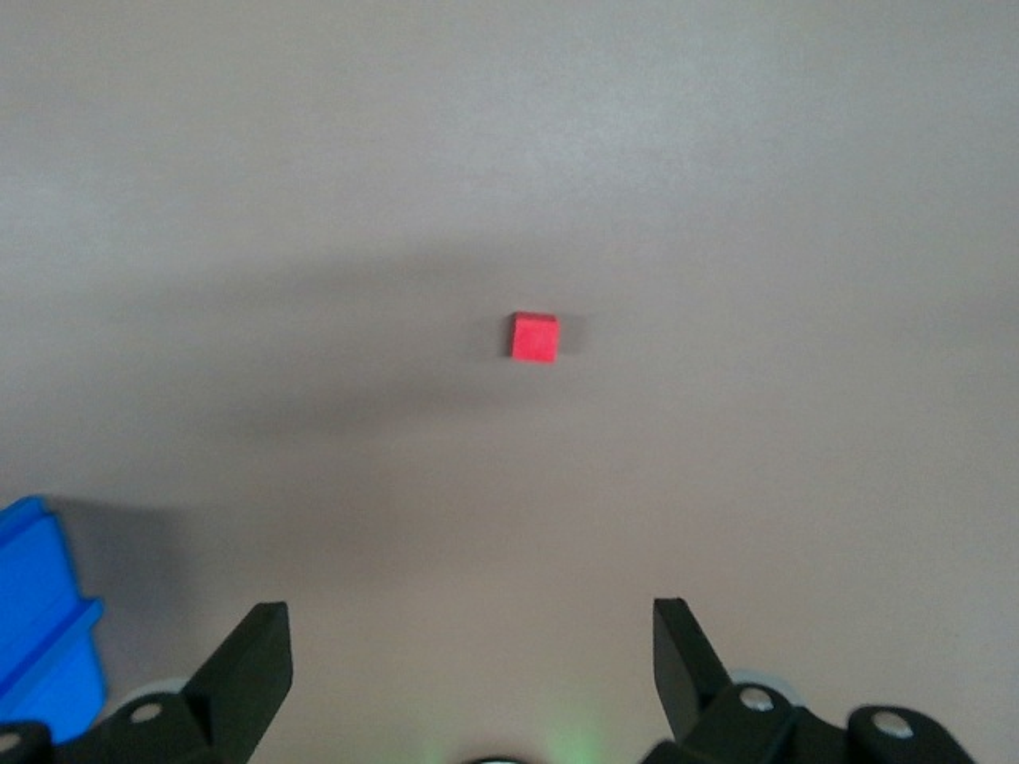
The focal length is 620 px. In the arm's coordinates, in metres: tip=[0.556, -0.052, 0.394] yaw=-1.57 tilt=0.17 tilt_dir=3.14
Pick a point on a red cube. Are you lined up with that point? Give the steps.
Red cube: at (534, 335)
Spot straight below the gripper: (496, 324)
Error right in the picture ≈ 0.032 m
Error up in the picture ≈ -0.004 m
Picture right, in the arm's axes = (cos(yaw), sin(yaw)) = (cos(-1.57), sin(-1.57)) = (0.001, -1.000)
Picture up, in the arm's axes = (-sin(yaw), cos(yaw)) = (1.000, 0.001)
Move = error right * picture right + error up * picture up = 0.032 * (0.001, -1.000) + (-0.004) * (1.000, 0.001) = (-0.004, -0.032) m
Target = tip + move = (0.556, -0.052) + (-0.004, -0.032) = (0.552, -0.084) m
Length of the move = sqrt((-0.004)^2 + (-0.032)^2) = 0.032 m
Lined up (within 0.02 m)? 0.032 >= 0.02, so no
